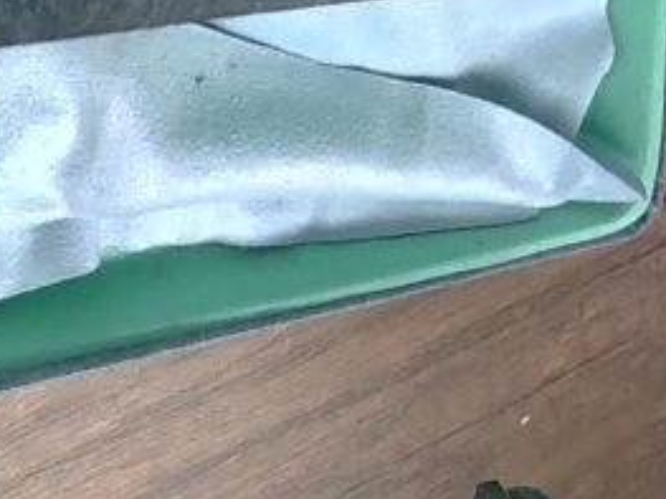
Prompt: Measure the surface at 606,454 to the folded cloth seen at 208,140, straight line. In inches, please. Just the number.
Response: 5.8

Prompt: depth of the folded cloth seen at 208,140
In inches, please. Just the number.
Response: 5.7

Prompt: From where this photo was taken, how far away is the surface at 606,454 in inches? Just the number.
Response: 9.7

